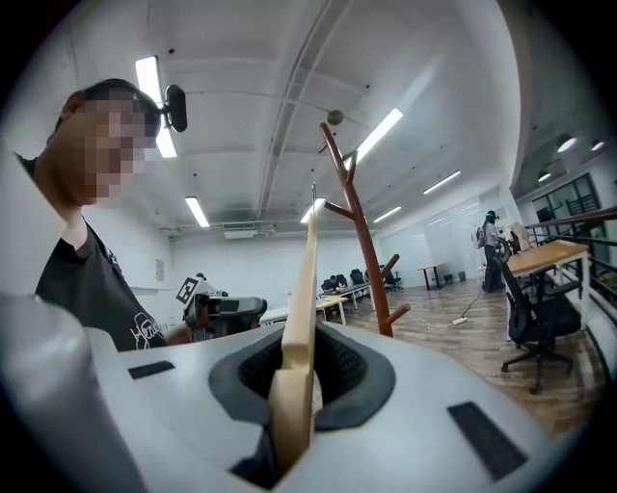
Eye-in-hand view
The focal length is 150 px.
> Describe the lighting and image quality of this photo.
The room is lit by bright ceiling strip lights, and the wide fisheye view is curved with dark corners and a somewhat soft look.
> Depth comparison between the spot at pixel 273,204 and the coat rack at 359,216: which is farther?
the spot at pixel 273,204
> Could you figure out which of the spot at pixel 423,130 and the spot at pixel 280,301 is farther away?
the spot at pixel 280,301
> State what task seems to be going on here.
A gripper seems to be holding or handling a long, pale yellow object near a brown branched stand, though the exact goal isn't clear.
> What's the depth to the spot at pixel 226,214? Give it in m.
roughly 3.76 metres
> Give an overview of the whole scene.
This is a fisheye view of an open office-like room with white walls, a wood-look floor, desks and black office chairs. A pale gripper with dark pads fills the foreground, with a long pale yellow object between the pads and a brown branched stand behind it. A person in a dark T-shirt with a blurred-out face is at the left, and another person stands in the background on the right.
